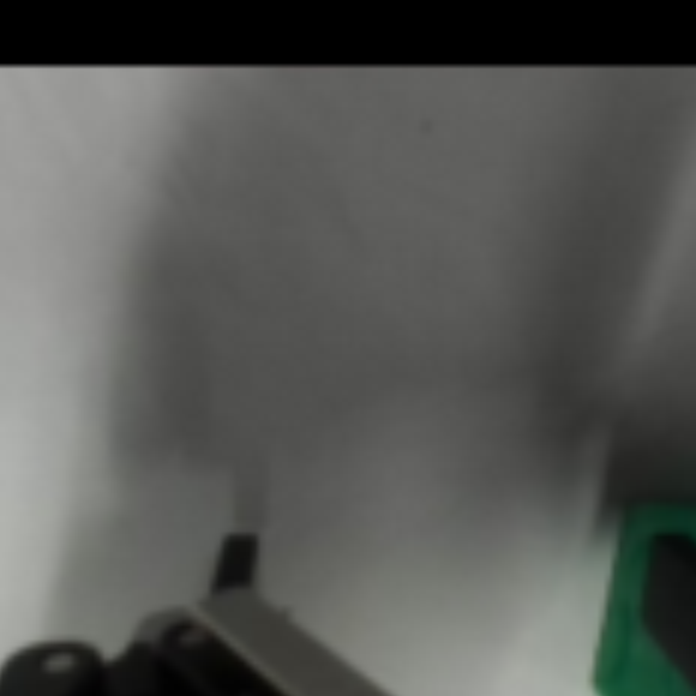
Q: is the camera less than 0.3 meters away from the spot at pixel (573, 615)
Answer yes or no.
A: yes
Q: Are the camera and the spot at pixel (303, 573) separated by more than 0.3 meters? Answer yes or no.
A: no
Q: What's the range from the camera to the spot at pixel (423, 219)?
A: 0.163 meters
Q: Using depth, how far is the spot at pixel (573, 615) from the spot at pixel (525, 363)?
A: 0.066 meters
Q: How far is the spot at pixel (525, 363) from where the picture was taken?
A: 0.170 meters
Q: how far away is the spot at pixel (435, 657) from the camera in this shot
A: 0.177 meters
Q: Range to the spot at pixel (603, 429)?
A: 0.174 meters
